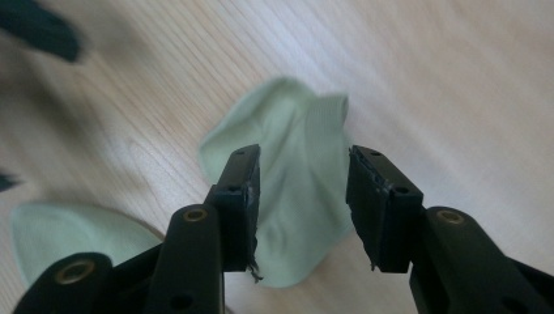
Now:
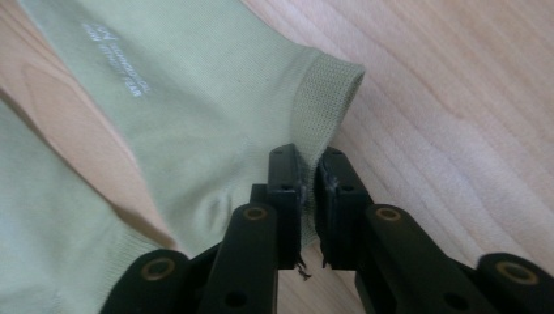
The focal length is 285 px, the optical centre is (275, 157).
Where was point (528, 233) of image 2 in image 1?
out of view
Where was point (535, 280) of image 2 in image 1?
on the gripper
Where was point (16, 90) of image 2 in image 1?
hidden
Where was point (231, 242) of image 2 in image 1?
on the gripper
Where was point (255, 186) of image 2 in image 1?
on the gripper
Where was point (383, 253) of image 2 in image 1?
on the gripper
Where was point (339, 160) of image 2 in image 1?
on the gripper
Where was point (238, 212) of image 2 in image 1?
on the gripper
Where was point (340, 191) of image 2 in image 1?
on the gripper
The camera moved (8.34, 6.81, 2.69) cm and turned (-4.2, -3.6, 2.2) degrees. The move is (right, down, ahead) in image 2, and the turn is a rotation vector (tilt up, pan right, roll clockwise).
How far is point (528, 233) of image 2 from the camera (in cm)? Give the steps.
Same point in image 1: out of view, so can't triangulate
Depth by eye ≈ 11.6 cm
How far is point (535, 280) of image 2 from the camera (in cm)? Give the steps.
Same point in image 1: it moves with the camera, so can't triangulate
Depth by eye ≈ 5.3 cm
